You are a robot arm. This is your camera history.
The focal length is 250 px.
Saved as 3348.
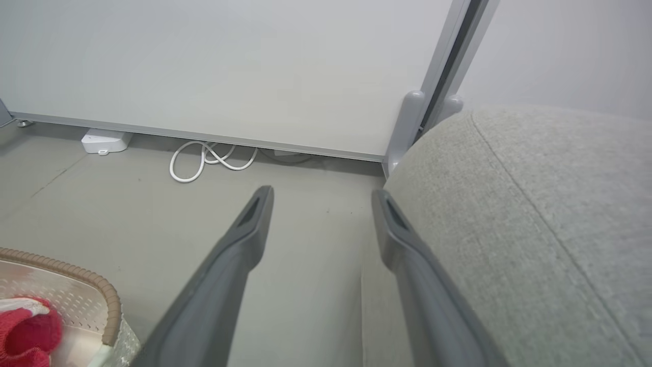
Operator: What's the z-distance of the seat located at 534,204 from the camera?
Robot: 4.9 in
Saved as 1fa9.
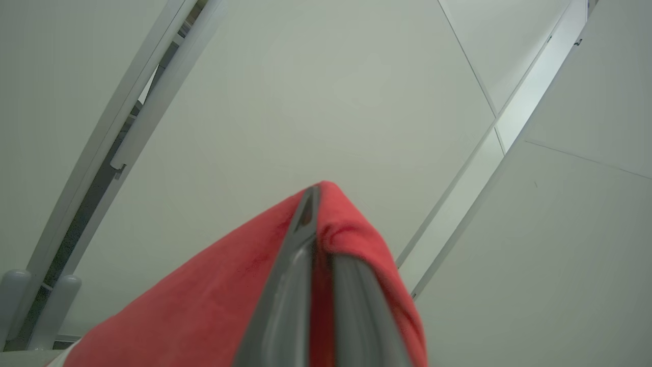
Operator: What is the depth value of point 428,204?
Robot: 44.9 in
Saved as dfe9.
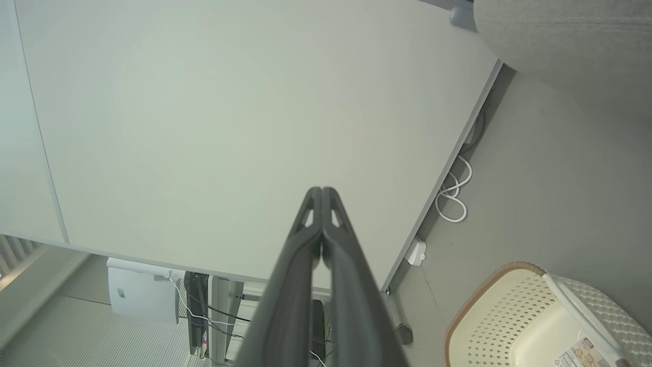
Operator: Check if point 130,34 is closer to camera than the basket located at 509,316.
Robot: no
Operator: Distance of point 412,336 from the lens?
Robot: 34.3 in
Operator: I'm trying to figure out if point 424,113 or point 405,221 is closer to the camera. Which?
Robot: point 424,113
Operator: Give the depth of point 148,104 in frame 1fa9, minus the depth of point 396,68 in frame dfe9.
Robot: -7.0 in
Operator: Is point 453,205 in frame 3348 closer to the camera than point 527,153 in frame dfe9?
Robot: yes
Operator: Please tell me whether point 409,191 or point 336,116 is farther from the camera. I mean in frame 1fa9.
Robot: point 409,191
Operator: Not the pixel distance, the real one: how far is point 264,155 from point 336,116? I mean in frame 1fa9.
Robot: 8.3 in
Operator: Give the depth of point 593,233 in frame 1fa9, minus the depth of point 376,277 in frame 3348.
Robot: 15.7 in
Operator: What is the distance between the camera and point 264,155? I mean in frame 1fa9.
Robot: 23.8 in
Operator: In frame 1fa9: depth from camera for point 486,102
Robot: 40.3 in
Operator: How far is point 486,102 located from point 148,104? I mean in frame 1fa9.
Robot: 46.0 in
